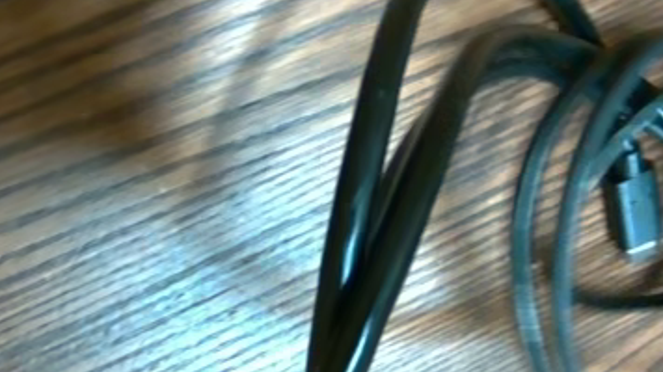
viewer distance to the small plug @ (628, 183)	14.6 centimeters
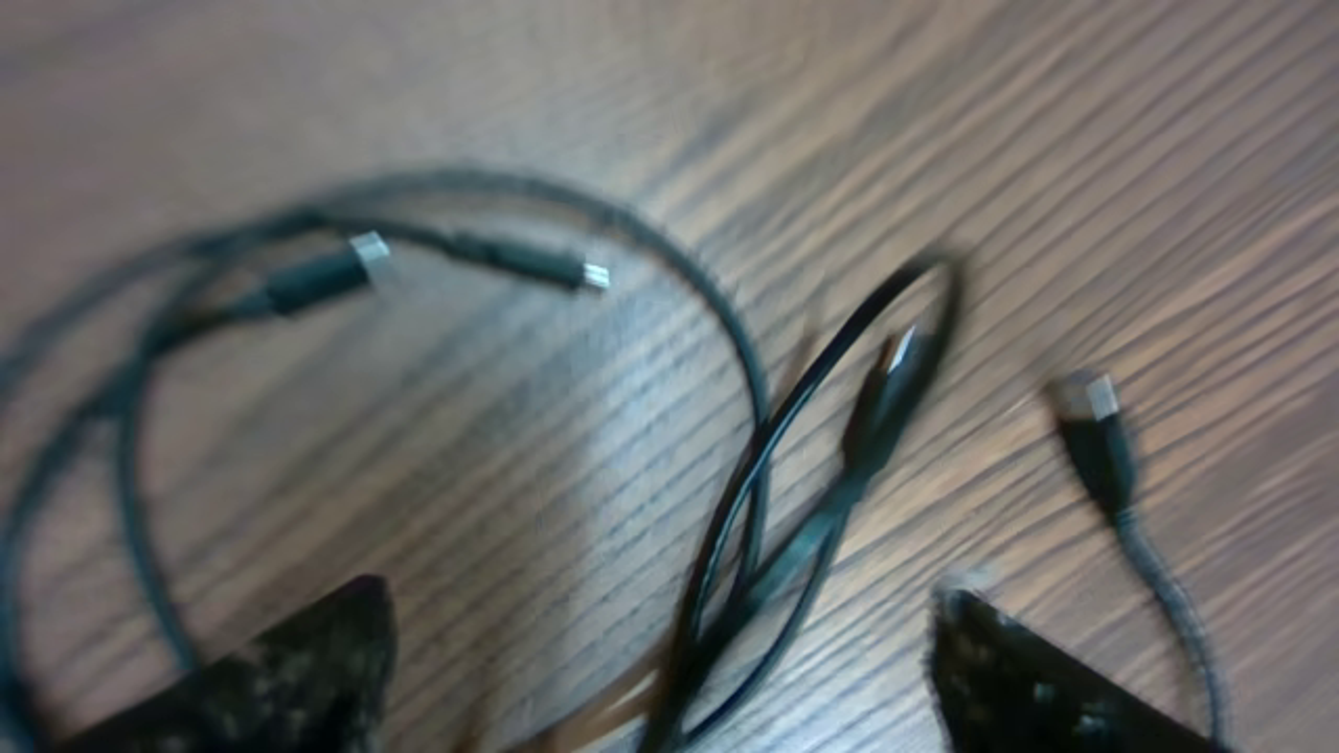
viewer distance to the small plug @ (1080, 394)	20.9 centimeters
